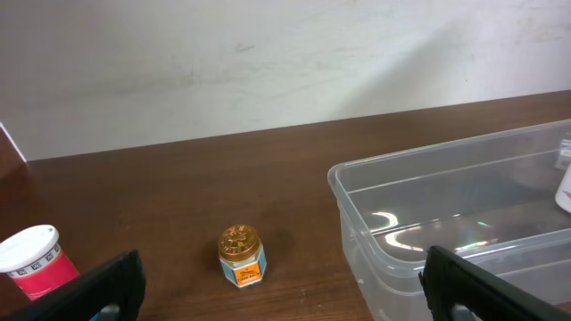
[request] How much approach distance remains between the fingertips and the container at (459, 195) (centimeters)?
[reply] Approx. 20.3 centimeters.
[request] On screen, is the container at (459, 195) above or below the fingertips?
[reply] In the picture, the container at (459, 195) is above the fingertips.
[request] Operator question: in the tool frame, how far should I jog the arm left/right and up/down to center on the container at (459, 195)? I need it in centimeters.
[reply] The gripper should go 19.5 centimeters right and 10.5 centimeters down.
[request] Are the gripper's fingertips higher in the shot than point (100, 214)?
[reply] No.
